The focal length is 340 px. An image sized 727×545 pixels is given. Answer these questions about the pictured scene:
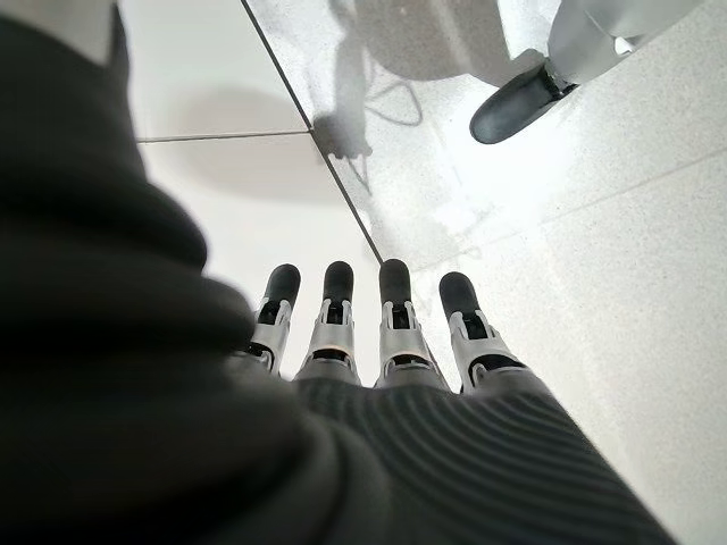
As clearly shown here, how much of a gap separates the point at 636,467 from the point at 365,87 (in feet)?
2.836

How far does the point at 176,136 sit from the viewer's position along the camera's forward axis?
290 millimetres

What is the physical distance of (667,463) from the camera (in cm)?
61.6

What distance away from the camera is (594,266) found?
55.0 cm

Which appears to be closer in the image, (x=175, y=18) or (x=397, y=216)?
(x=175, y=18)

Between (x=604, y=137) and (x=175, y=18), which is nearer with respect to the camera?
(x=175, y=18)

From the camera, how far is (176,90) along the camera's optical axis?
311 mm

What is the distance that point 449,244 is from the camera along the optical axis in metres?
0.592

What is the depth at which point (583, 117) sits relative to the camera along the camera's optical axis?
488 millimetres

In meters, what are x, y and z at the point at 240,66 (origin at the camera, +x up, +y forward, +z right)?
(0.256, 0.413, -0.116)

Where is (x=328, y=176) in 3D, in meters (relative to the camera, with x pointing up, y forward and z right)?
(0.146, 0.499, -0.008)

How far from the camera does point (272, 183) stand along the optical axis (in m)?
0.384

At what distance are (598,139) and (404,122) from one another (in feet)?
0.928

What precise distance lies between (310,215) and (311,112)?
0.814ft

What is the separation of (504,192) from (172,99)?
48.8 cm

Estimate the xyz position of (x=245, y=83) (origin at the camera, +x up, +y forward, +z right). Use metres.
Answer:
(0.234, 0.410, -0.108)

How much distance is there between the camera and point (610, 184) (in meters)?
0.507

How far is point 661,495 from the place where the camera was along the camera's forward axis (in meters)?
0.640

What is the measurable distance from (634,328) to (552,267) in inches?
6.91

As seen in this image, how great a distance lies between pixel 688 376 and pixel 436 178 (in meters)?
0.554
